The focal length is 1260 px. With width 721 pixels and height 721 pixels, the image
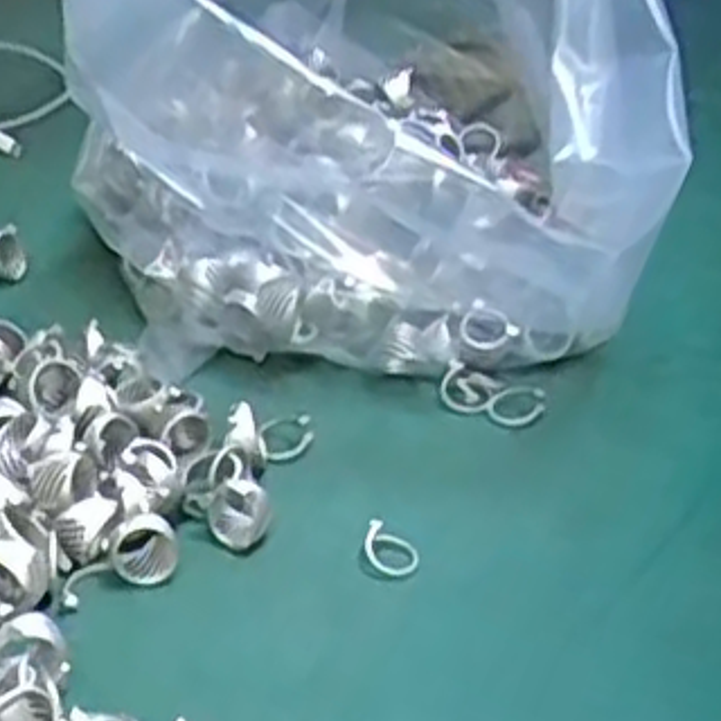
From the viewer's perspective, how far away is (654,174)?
1.674ft

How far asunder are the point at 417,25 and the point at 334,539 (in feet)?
1.245

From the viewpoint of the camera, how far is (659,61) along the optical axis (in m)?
0.561

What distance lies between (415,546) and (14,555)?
0.138 m

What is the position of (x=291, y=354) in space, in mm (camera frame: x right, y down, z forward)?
(-30, -2, 554)

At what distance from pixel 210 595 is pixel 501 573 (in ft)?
0.327

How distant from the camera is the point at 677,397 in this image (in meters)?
0.550

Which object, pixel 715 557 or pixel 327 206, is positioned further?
pixel 327 206

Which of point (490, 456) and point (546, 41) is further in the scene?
point (546, 41)

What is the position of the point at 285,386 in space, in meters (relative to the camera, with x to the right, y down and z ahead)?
(-0.033, 0.012, 0.548)

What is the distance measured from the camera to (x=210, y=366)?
54.7 centimetres

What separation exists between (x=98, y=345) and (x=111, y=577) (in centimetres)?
13.7

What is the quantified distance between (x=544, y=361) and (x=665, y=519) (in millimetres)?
115

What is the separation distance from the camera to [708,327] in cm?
60.8

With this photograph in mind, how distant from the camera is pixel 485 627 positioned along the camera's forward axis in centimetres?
40.9

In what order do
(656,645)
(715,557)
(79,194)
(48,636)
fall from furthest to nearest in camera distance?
1. (79,194)
2. (715,557)
3. (656,645)
4. (48,636)

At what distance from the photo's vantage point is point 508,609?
0.416 metres

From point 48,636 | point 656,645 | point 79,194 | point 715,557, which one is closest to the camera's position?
point 48,636

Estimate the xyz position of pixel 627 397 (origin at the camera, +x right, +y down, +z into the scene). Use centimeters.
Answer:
(11.4, 1.7, 55.3)

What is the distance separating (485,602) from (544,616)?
0.019 m

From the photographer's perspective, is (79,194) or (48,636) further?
(79,194)

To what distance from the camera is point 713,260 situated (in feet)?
2.198

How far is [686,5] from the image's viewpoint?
1129 mm
